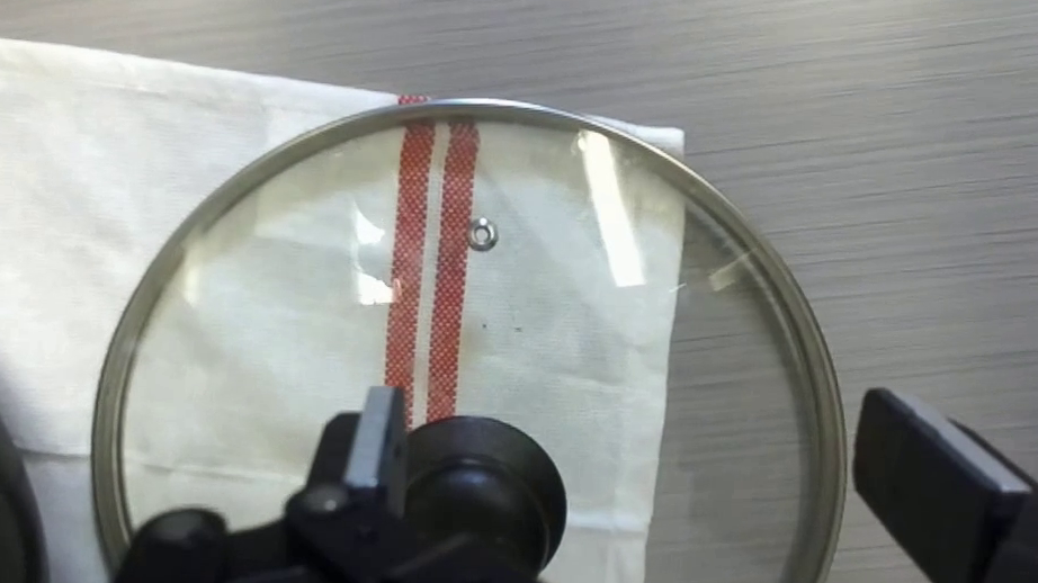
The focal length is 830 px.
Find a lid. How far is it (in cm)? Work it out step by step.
Position in the image: (467, 251)
Edge pixels: (124, 314), (833, 379)
Apparent size = √((833 - 124)² + (379 - 314)²) = 712 px
True size ≈ 23.2 cm
Depth = focal length × true size / apparent size = 830 × 23.2 / 712 = 27.0 cm
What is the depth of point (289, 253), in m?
0.269
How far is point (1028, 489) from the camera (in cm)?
12.3
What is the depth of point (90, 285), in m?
0.274
